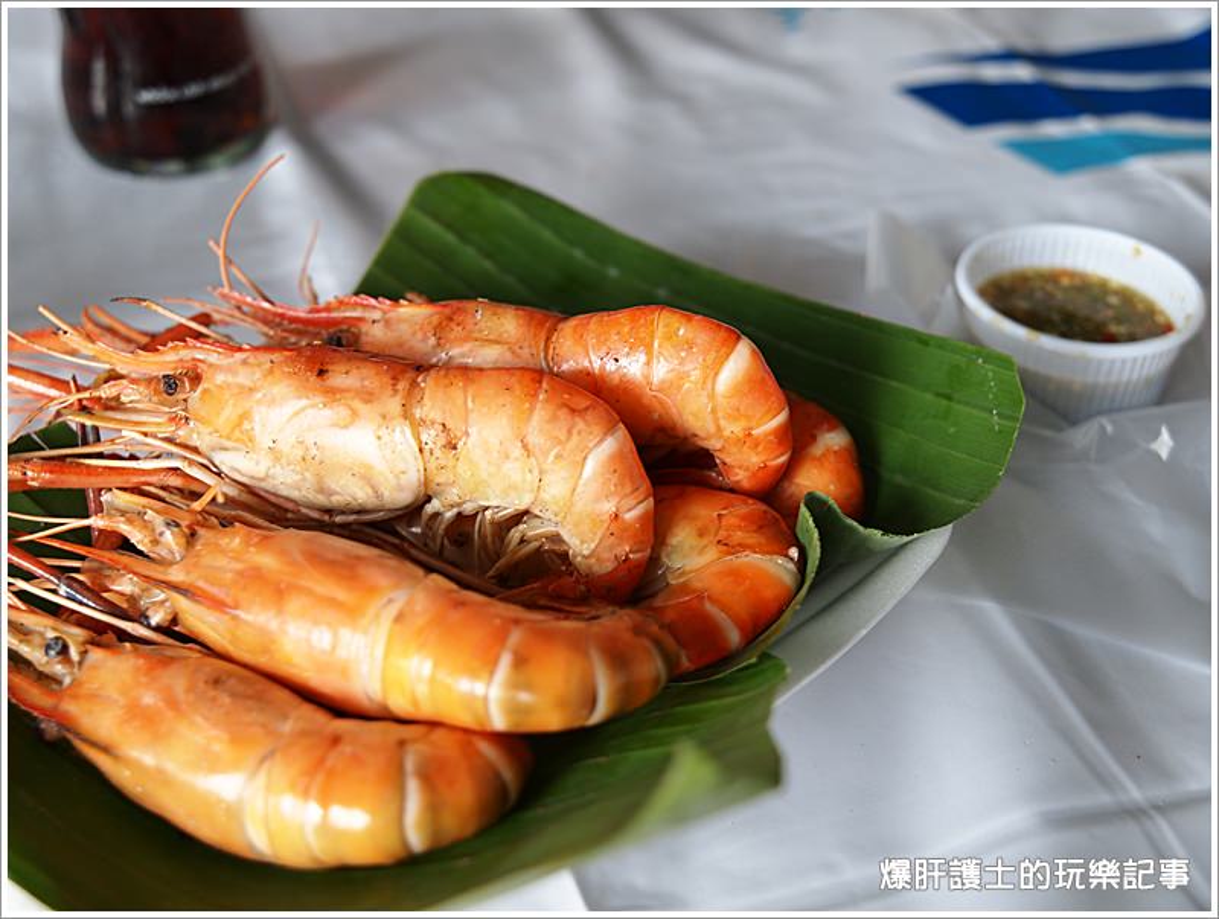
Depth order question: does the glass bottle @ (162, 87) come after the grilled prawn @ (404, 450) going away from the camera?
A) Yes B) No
A
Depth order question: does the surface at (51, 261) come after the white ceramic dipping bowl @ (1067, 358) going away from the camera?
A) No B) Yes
B
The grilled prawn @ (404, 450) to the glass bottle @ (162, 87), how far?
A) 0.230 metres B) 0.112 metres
A
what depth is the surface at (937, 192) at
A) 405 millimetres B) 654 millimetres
B
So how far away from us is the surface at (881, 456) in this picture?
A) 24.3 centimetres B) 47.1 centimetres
B
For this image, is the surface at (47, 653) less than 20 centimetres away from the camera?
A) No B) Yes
A
